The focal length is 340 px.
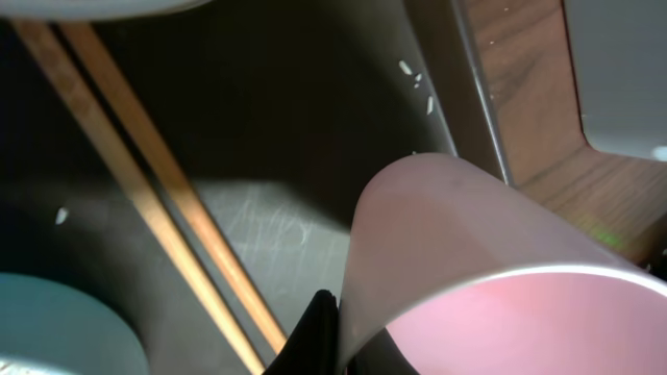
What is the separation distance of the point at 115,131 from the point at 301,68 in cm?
6.5

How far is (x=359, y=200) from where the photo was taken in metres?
0.14

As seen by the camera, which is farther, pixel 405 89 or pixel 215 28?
pixel 405 89

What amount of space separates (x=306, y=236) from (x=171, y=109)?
71 mm

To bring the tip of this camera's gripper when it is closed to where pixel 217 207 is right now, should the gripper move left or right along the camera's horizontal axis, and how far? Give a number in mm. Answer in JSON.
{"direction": "left", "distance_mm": 44}

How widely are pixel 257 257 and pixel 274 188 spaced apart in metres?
0.03

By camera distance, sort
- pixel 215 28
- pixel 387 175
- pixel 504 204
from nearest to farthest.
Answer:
1. pixel 504 204
2. pixel 215 28
3. pixel 387 175

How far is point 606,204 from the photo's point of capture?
8.22 inches

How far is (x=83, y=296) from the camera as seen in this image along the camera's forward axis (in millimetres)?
121

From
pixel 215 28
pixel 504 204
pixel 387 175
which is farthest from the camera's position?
pixel 387 175

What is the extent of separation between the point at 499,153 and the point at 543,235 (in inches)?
3.54

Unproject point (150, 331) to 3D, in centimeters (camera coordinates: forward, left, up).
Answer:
(13.7, 7.6, -5.9)

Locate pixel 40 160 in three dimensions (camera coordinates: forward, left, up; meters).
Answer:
(0.105, 0.093, 0.009)

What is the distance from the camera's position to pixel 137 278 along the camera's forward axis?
0.13m

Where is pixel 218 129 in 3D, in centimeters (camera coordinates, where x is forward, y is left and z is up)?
(11.9, 4.2, 2.1)

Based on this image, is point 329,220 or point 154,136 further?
point 329,220

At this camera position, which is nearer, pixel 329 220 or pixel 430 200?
pixel 430 200

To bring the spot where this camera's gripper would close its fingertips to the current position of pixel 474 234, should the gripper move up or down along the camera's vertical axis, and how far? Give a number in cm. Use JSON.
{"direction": "up", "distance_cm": 2.4}

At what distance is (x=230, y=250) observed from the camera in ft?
0.45

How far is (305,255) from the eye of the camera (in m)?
0.15

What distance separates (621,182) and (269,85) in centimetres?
22.1

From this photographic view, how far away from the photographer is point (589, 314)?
0.10m

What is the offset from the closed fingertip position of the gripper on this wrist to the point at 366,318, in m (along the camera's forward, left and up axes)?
(-0.029, -0.007, 0.008)

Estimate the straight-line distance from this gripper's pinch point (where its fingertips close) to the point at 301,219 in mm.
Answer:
53

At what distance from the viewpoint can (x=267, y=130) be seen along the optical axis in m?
0.12

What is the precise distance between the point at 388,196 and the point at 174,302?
9.6 cm

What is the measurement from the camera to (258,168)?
0.13m
